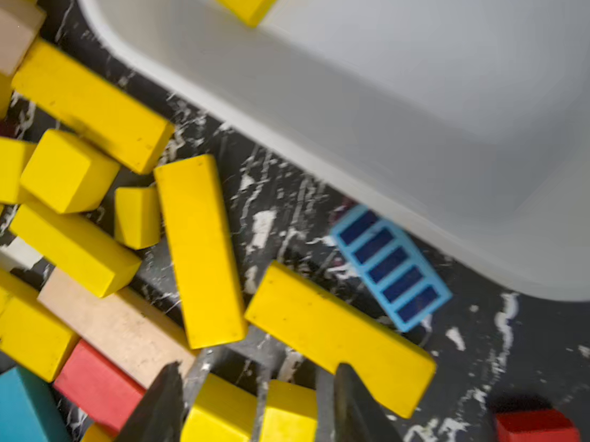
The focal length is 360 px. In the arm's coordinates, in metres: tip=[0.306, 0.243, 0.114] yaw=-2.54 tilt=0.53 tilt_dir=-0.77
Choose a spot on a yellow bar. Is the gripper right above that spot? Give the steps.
Yellow bar: pixel (293, 311)
Spot straight below the gripper: (280, 297)
Offset right in the image: about 0.007 m
Offset up in the image: about -0.006 m
Image right, in the arm's axes = (cos(yaw), sin(yaw)) = (cos(-2.54), sin(-2.54)) = (-0.824, -0.566)
Image up, in the arm's axes = (-sin(yaw), cos(yaw)) = (0.566, -0.824)
Move = offset right * image right + offset up * image up = 0.007 * (-0.824, -0.566) + (-0.006) * (0.566, -0.824) = (-0.009, 0.001) m
New position = tip + move = (0.306, 0.243) + (-0.009, 0.001) = (0.297, 0.244) m
Distance to move = sqrt((-0.009)^2 + 0.001^2) = 0.009 m
Lined up (within 0.02 m)? 0.009 < 0.02, so yes
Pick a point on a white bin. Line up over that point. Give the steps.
White bin: pixel (514, 56)
Spot straight below the gripper: (280, 297)
Offset right in the image: about 0.116 m
Offset up in the image: about 0.113 m
Image right, in the arm's axes = (cos(yaw), sin(yaw)) = (cos(-2.54), sin(-2.54)) = (-0.824, -0.566)
Image up, in the arm's axes = (-sin(yaw), cos(yaw)) = (0.566, -0.824)
Move = offset right * image right + offset up * image up = 0.116 * (-0.824, -0.566) + 0.113 * (0.566, -0.824) = (-0.032, -0.159) m
New position = tip + move = (0.306, 0.243) + (-0.032, -0.159) = (0.274, 0.084) m
Distance to move = sqrt((-0.032)^2 + (-0.159)^2) = 0.162 m
Lined up before the move (within 0.02 m)? 0.162 >= 0.02, so no
